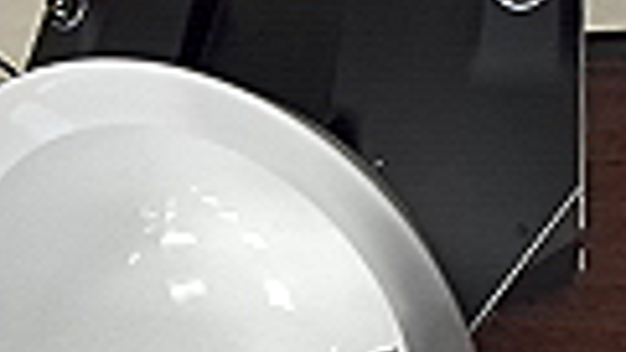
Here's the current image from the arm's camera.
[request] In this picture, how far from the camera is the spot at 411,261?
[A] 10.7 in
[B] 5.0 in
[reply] B
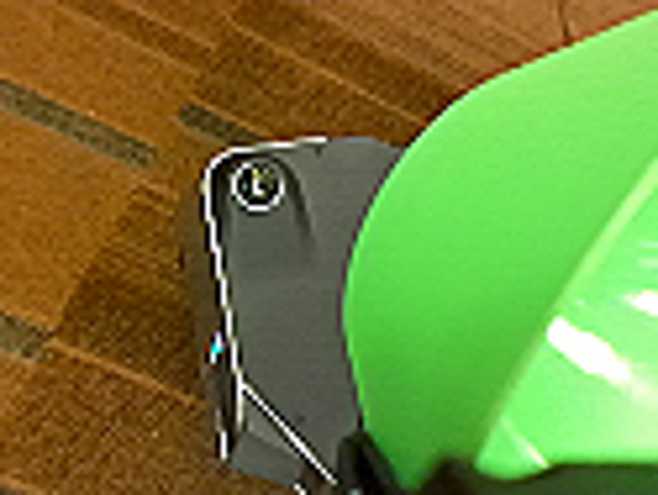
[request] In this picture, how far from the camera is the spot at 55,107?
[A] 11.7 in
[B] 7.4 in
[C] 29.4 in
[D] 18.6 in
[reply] C
